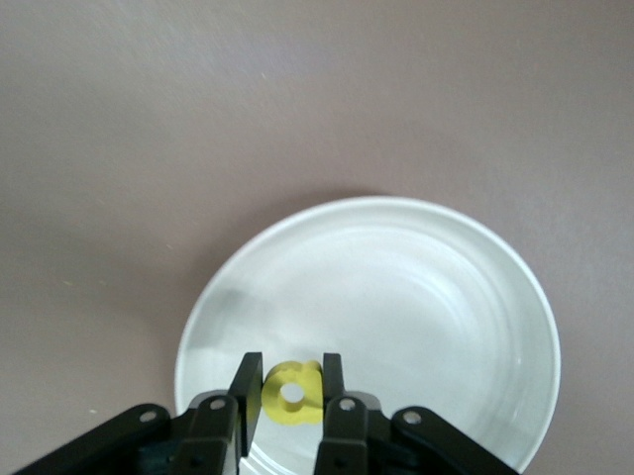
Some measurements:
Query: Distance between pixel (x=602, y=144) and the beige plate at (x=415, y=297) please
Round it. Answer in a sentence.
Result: I'd say 13 cm.
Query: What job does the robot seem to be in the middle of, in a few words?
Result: Placing or picking up a yellow object at a plate.
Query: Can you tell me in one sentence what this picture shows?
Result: A black two-fingered gripper holds a yellow ring-like object with a hole in it over a round white plate on a plain greyish-brown surface.
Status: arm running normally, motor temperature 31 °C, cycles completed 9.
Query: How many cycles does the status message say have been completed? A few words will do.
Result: 9 cycles
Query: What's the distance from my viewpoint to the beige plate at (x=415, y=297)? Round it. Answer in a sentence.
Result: Its depth is about 21 cm.
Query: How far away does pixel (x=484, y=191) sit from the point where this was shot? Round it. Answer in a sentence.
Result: That's 21 cm.
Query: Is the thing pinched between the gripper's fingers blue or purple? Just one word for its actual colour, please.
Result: Yellow
